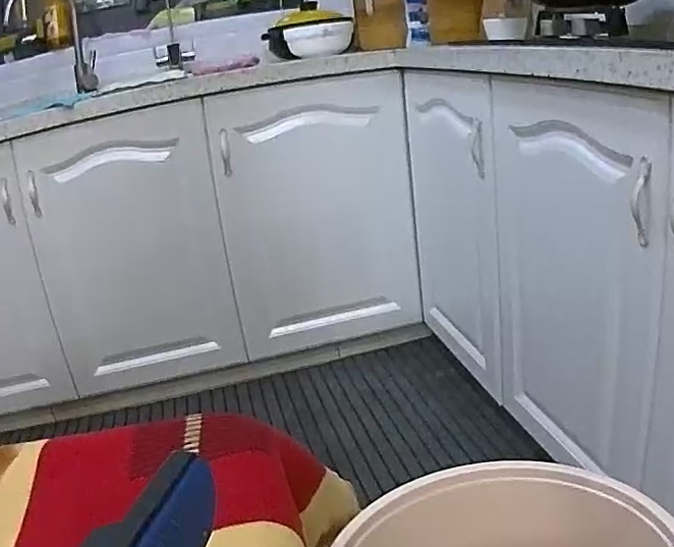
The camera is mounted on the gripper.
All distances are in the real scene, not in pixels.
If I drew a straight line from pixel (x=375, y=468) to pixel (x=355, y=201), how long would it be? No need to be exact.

2 ft

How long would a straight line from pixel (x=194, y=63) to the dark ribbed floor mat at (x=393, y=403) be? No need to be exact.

4 ft

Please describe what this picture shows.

The picture shows a kitchen corner with pale cabinets beneath a speckled countertop holding various items, a dark ribbed floor covering, and, in the foreground, a red and yellow fabric-covered surface beside a round, light pinkish-beige container.

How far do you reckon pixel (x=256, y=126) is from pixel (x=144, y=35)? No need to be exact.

2 ft

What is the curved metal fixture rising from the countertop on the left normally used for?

Dispensing water.

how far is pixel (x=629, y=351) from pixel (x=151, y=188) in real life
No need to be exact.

3 ft

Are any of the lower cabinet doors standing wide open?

No, none are open.

